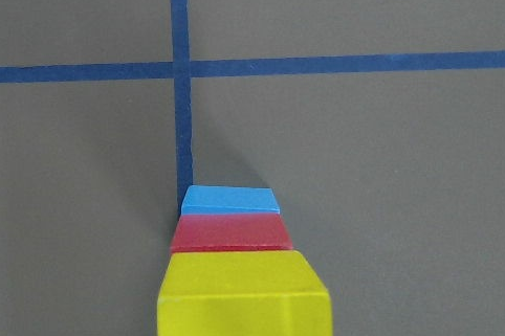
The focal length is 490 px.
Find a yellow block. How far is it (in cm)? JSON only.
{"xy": [225, 303], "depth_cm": 14.2}
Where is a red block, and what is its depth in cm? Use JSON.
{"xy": [225, 231], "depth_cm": 21.8}
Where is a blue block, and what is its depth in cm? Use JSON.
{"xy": [202, 198], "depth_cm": 26.6}
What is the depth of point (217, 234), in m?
0.215
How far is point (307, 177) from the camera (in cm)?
29.4
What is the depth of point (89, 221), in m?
0.300
